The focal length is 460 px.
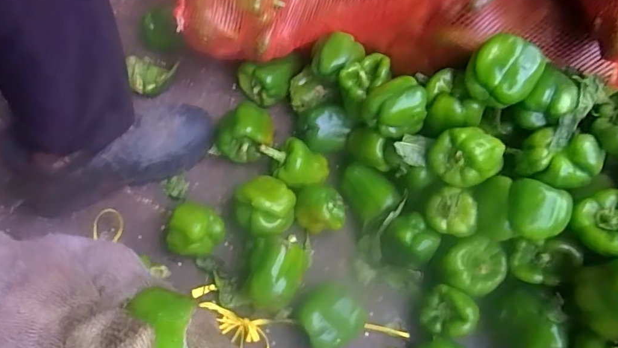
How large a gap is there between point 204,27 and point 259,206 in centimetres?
26.1

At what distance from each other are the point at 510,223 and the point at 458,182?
7.5 centimetres

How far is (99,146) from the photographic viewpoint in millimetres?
537

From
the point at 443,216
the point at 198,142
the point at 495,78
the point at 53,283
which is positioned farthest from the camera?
the point at 198,142

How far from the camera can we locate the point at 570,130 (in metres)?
0.530

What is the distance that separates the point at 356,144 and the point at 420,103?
0.110 meters

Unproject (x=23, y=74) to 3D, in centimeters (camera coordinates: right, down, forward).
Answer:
(-29.1, -10.1, 45.2)

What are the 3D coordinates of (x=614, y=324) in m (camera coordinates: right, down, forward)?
(0.317, 0.156, 0.491)

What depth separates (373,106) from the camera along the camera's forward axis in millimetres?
589

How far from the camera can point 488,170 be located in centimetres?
55.0

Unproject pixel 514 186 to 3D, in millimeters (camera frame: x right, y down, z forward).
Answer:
(233, 14, 530)

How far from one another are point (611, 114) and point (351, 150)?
308mm

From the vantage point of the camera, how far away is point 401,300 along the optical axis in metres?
0.624

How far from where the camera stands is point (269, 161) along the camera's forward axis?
696mm

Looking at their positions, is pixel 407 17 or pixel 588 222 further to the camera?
pixel 407 17

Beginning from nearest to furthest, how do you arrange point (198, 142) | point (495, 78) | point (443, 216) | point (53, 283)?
1. point (53, 283)
2. point (495, 78)
3. point (443, 216)
4. point (198, 142)

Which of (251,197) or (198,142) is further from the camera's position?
(198,142)

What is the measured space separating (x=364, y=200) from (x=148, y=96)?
1.269ft

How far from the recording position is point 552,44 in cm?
59.5

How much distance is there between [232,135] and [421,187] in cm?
26.8

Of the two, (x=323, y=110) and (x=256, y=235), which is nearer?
(x=256, y=235)

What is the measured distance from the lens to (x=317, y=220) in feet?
2.011

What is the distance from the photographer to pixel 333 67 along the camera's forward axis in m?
0.661
